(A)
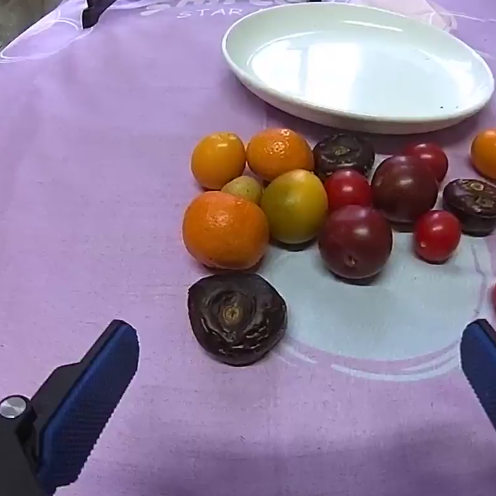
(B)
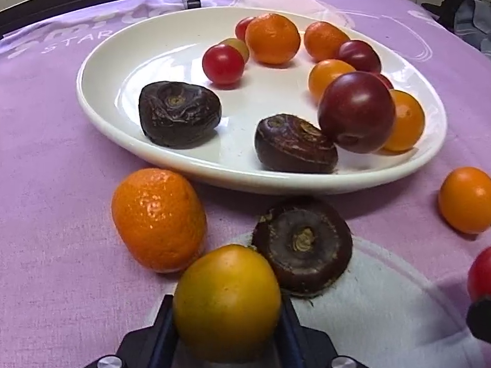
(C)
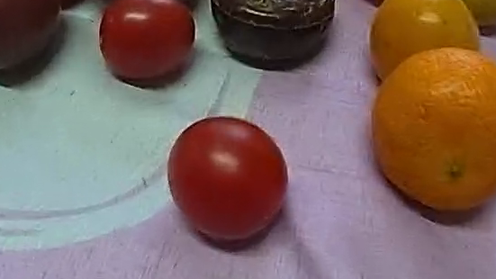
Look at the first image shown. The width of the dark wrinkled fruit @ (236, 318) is five centimetres.
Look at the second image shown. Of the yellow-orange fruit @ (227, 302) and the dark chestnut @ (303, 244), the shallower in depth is the yellow-orange fruit.
